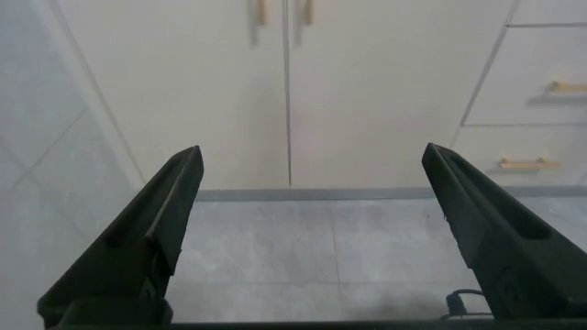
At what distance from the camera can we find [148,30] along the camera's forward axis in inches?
21.54

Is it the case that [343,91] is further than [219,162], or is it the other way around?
[219,162]

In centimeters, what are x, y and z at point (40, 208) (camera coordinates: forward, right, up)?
(54.1, -45.4, -7.4)

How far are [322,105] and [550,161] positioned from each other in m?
0.656

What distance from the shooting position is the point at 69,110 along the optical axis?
603 mm

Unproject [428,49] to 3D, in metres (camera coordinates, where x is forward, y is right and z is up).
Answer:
(0.577, 0.269, 0.230)

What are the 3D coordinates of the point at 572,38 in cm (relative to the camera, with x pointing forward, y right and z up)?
(56.4, 54.1, 24.9)

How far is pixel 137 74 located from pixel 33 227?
339 mm

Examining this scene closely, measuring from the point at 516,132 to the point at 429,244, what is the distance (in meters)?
0.361

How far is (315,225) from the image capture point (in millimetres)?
889

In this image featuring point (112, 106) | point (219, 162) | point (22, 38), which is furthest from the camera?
point (219, 162)

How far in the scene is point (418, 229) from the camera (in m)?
0.872

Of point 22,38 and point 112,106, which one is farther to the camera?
point 112,106

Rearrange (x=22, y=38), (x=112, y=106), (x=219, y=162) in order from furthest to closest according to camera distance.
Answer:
(x=219, y=162)
(x=112, y=106)
(x=22, y=38)

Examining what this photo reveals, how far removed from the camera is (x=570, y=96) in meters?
0.654

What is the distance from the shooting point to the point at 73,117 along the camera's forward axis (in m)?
0.616

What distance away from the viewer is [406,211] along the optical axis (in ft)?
3.022

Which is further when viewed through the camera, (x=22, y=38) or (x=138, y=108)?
(x=138, y=108)

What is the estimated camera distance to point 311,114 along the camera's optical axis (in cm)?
67.6

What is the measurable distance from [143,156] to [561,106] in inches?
39.54

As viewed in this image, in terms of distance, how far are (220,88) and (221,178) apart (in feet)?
0.904

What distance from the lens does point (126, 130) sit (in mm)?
706

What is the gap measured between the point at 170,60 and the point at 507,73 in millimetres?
689
